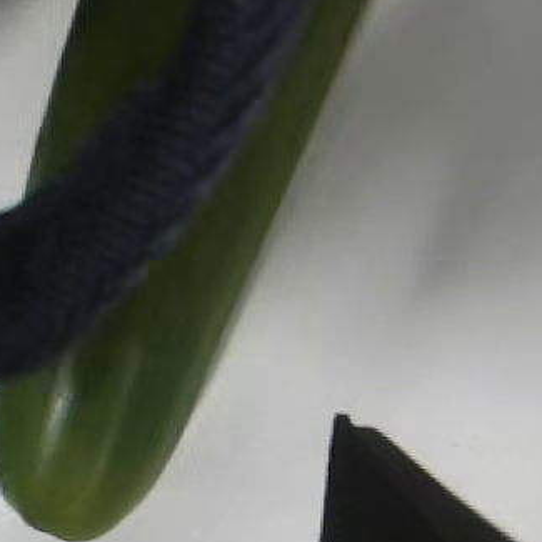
Operator: I'm aiming for the cucumber at pixel (87, 431): left or right from here?
Robot: Left
Operator: How far is it, along the gripper's heading, from the fingertips to the cucumber at pixel (87, 431)? [cm]
Robot: 3.6cm
